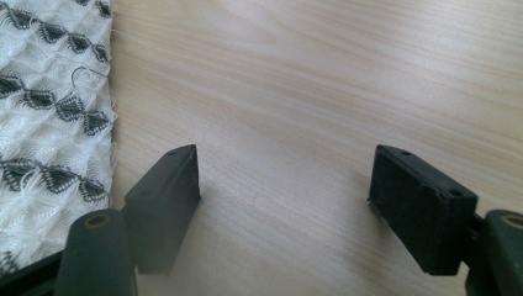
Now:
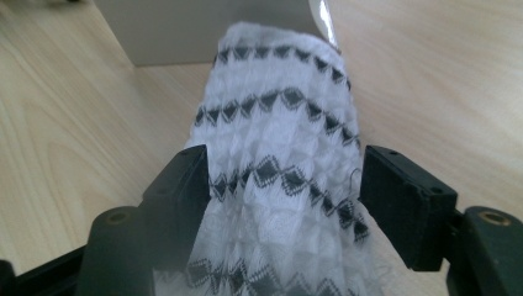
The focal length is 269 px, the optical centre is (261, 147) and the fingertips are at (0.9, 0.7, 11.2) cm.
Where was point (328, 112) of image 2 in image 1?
[50, 23]
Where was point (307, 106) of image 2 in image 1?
[11, 14]
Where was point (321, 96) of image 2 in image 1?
[44, 10]
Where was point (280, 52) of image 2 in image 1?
out of view
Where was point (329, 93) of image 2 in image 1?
[62, 9]
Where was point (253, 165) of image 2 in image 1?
out of view
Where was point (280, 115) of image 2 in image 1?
out of view
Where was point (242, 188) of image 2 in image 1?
out of view
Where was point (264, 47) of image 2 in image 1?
out of view
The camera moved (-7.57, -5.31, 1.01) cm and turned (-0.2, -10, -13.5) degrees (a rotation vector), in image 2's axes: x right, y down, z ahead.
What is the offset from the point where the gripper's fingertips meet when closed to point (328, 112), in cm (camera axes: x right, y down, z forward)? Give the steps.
Match in image 1: (50, 23)
Lens distortion: small
Corrected for the turn = (50, 23) rotated by (0.2, 10, 13.5) degrees = (147, -2)
Parallax in x = 147 − 328 = -181 px
Pixels from centre = 147 − 261 = -114 px
Depth = (focal length × move right − pixels from centre × move ahead) ÷ parallax = (269 × (-7.57) − (-114) × 1.01) ÷ (-181) = (-2036.33 − (-115.14)) ÷ (-181) = -1921.19 ÷ (-181) = 10.6 cm
Right of the camera = (x − centre x) × depth ÷ focal length = (328 − 261) × 10.6 ÷ 269 = 2.6 cm
Down from the camera = (y − centre y) × depth ÷ focal length = (112 − 147) × 10.6 ÷ 269 = -1.4 cm
From the fingertips = (right, down, depth) − fingertips = (2.6, -1.4, 10.6) − (0.9, 0.7, 11.2) = (1.7, -2.1, -0.6) cm
Between the fingers? no
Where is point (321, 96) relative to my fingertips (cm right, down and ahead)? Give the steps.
Match in image 1: (44, 10)
Lens distortion: small
Corrected for the turn = (44, 10) rotated by (0.2, 10, 13.5) degrees = (144, -14)
Parallax in x = 144 − 321 = -177 px
Pixels from centre = 144 − 261 = -117 px
Depth = (focal length × move right − pixels from centre × move ahead) ÷ parallax = (269 × (-7.57) − (-117) × 1.01) ÷ (-177) = (-2036.33 − (-118.17)) ÷ (-177) = -1918.16 ÷ (-177) = 10.8 cm
Right of the camera = (x − centre x) × depth ÷ focal length = (321 − 261) × 10.8 ÷ 269 = 2.4 cm
Down from the camera = (y − centre y) × depth ÷ focal length = (96 − 147) × 10.8 ÷ 269 = -2.0 cm
From the fingertips = (right, down, depth) − fingertips = (2.4, -2.0, 10.8) − (0.9, 0.7, 11.2) = (1.5, -2.7, -0.4) cm
Between the fingers? no
